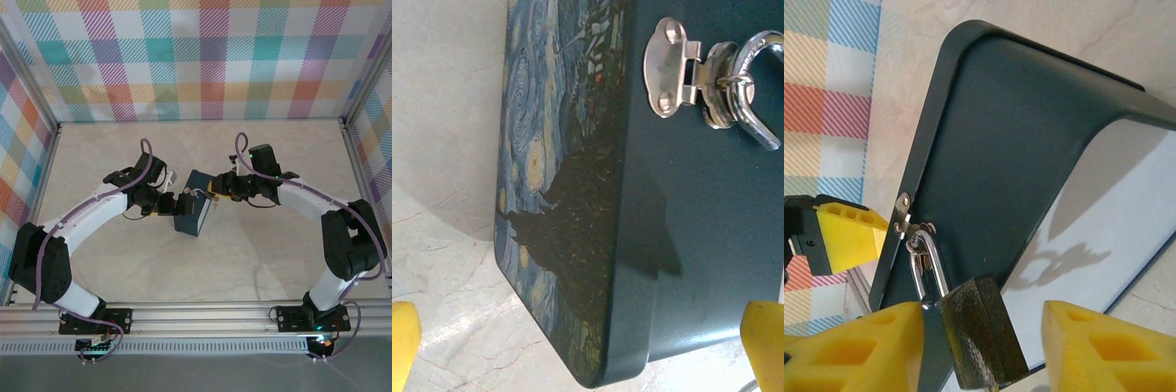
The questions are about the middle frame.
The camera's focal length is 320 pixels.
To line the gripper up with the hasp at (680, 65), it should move 1.0 inches right and 2.6 inches up.
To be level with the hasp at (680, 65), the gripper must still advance 0.7 inches.
